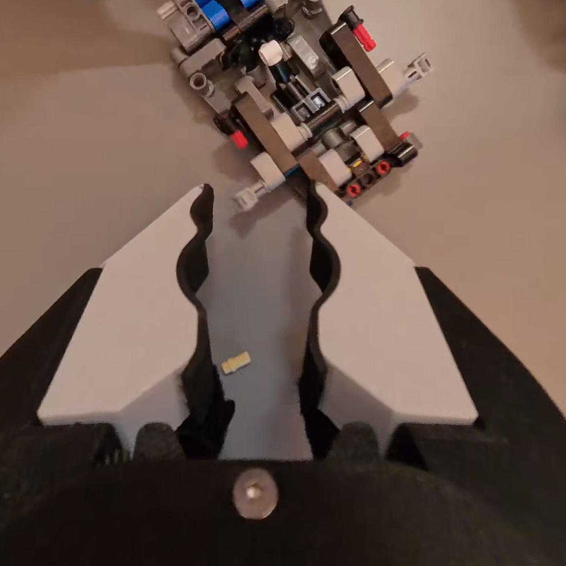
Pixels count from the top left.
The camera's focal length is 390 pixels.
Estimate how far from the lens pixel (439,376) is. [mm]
The camera is 74 mm from pixel (439,376).
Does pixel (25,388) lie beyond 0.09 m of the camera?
no
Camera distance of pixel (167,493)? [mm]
Maybe 53 mm.
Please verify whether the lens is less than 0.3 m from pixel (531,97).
yes
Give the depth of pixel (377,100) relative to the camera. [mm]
156 mm, roughly.
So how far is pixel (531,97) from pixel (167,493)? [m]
I'd say 0.208 m.
